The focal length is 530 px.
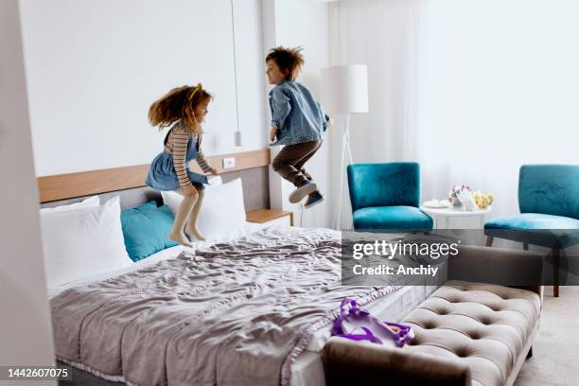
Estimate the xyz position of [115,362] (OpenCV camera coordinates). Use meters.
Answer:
(-0.73, 0.71, 2.23)

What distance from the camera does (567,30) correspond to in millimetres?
4340

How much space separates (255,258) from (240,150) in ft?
5.27

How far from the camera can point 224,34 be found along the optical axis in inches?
170

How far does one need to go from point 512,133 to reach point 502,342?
115 inches

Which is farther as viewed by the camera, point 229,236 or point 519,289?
point 229,236

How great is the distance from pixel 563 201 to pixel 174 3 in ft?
11.0

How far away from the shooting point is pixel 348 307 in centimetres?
225

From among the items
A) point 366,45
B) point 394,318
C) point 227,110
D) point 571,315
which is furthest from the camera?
point 366,45

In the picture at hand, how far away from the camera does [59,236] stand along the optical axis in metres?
2.76

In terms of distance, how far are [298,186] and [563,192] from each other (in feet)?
10.9

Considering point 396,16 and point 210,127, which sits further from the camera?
point 396,16

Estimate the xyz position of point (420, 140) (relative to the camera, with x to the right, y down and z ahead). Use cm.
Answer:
(126, -50, 510)

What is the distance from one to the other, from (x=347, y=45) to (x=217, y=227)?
2664mm

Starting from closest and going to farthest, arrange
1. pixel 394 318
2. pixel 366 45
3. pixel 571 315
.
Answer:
1. pixel 394 318
2. pixel 571 315
3. pixel 366 45

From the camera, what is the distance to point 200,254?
126 inches

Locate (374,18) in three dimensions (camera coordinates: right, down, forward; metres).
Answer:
(0.82, -1.70, 5.18)

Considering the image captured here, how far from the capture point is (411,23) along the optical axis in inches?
197

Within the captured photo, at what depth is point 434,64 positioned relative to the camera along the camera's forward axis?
16.3 ft

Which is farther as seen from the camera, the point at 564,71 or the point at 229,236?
the point at 564,71

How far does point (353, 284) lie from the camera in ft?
8.58

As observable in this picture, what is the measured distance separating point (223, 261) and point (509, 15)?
332cm

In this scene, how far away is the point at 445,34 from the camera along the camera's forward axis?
487cm
